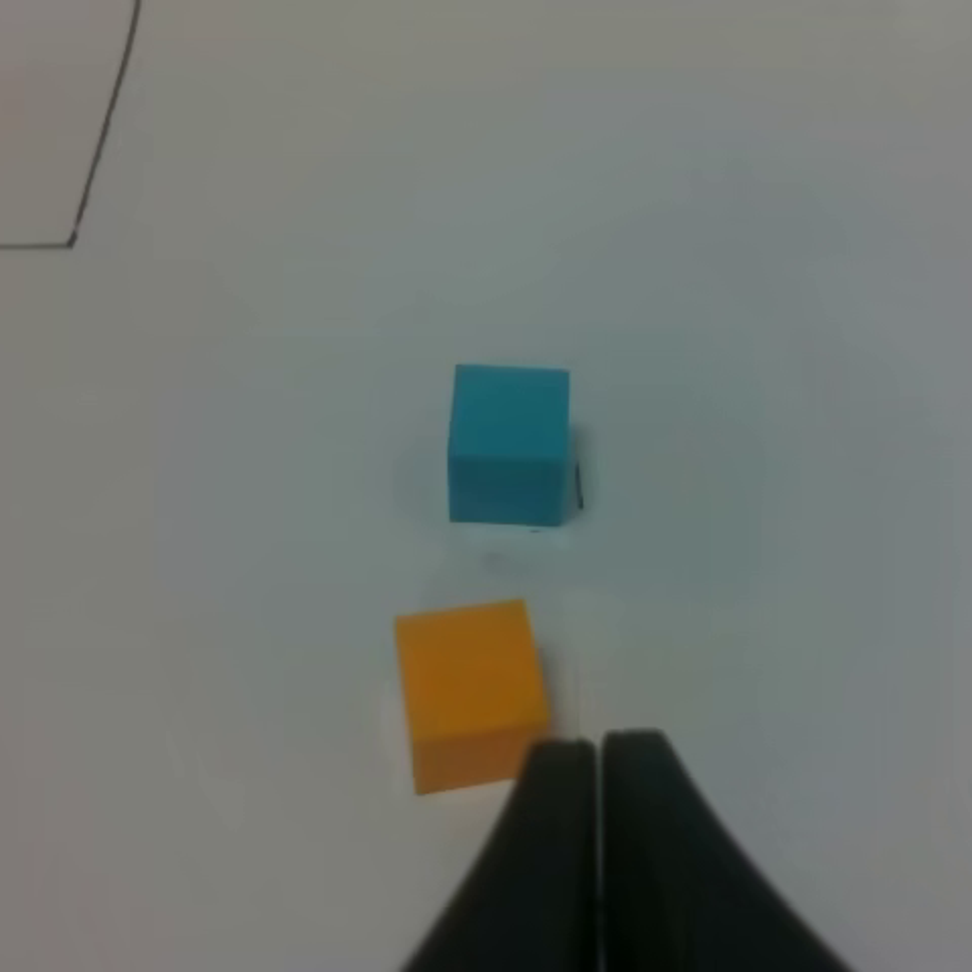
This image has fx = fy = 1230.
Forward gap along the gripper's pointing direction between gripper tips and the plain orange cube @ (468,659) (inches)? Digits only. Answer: 8.7
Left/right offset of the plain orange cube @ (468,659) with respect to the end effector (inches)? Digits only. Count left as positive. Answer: 0.8
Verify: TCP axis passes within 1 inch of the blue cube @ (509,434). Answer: no
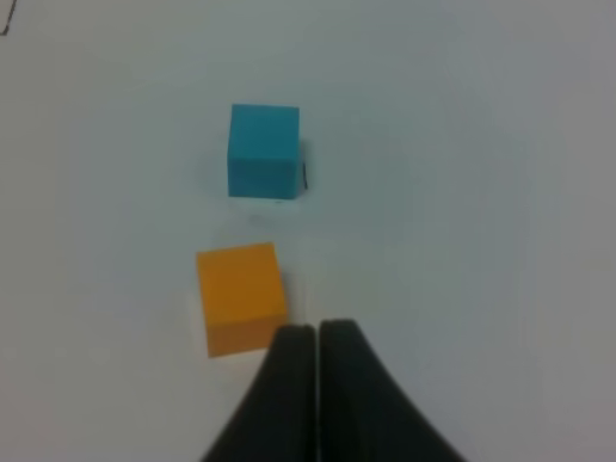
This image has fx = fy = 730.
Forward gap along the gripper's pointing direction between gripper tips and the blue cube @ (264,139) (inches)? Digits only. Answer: 11.6
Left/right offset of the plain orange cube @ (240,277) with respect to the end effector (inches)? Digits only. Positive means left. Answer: 0.8
